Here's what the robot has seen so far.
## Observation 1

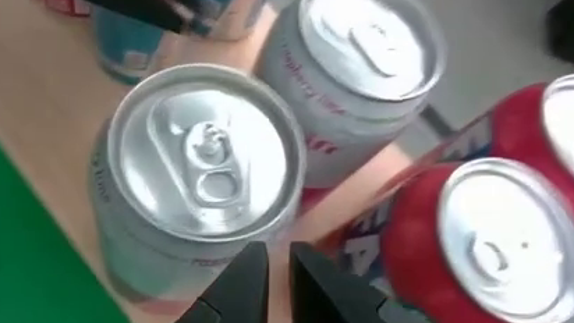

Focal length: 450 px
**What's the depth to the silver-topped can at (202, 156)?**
about 12.0 centimeters

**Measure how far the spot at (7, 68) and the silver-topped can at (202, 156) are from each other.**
about 18.1 centimeters

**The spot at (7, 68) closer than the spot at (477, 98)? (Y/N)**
Y

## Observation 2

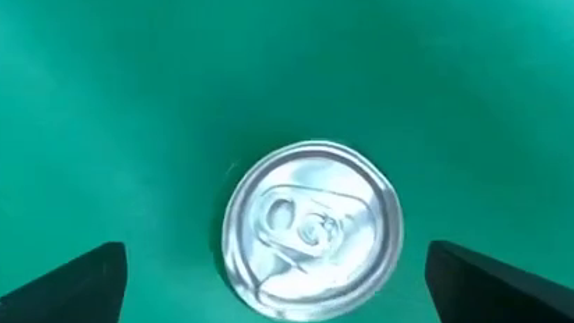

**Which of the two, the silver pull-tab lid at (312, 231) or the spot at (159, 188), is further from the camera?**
the spot at (159, 188)

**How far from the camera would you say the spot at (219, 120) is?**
about 26.1 centimeters

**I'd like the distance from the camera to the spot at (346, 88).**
about 26.7 centimeters

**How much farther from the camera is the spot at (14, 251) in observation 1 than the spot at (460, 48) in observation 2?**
5.3 centimeters

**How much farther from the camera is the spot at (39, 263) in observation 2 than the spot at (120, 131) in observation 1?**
13.0 centimeters

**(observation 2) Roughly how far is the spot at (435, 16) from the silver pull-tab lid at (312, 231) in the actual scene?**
about 18.9 centimeters

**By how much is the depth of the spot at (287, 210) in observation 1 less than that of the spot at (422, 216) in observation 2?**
14.2 centimeters

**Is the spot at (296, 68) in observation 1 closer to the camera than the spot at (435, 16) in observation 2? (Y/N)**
Y

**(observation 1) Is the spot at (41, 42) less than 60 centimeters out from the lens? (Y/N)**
Y

